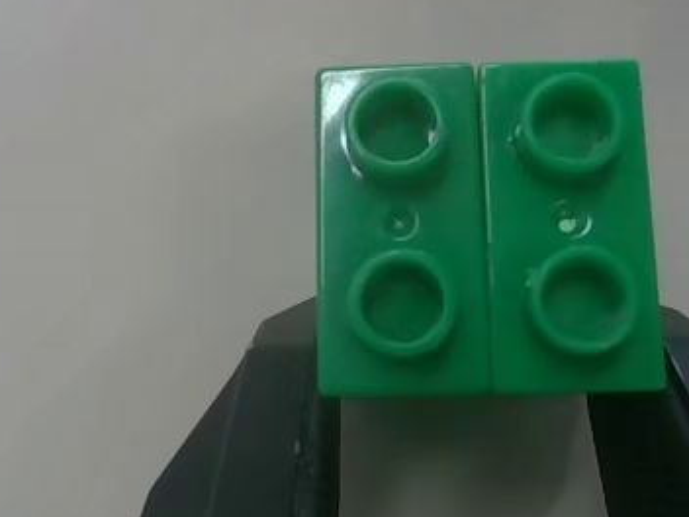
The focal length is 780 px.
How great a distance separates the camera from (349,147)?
77 mm

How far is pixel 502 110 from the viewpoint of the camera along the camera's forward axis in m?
0.078

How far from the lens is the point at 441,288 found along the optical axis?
73 mm

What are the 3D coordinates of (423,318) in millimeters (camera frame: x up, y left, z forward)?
(-6, -8, 75)

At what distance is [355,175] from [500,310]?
2.0 cm

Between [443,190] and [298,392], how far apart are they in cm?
2.4

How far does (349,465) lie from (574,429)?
2.8 centimetres

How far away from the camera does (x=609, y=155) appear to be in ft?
0.246

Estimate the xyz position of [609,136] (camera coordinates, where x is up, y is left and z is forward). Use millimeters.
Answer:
(12, -26, 76)

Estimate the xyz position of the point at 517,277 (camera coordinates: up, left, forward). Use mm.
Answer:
(-2, -17, 75)

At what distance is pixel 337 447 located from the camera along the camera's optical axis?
9.2cm

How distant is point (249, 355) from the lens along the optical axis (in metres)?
0.081

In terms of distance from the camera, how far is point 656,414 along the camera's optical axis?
0.247 ft

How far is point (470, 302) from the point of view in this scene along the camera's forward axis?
74mm

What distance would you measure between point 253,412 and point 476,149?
0.111ft

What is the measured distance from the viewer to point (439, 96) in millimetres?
78

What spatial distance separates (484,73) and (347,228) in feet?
0.070
